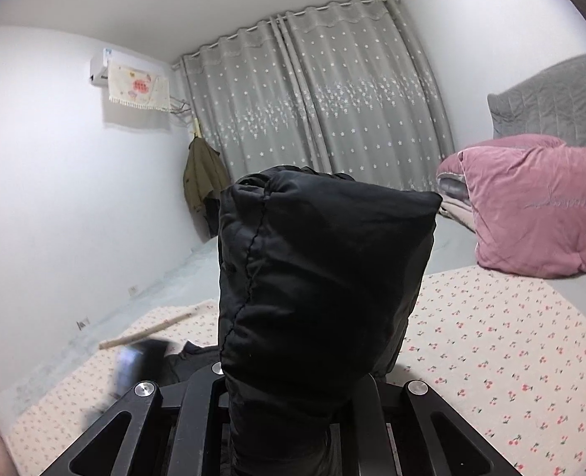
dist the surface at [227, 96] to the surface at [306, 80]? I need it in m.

about 0.81 metres

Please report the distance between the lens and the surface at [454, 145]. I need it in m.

about 2.03 metres

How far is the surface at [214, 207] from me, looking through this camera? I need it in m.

about 2.39 metres

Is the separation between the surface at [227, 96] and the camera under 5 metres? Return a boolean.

true

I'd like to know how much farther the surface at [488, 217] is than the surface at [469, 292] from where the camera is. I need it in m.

about 0.09 metres

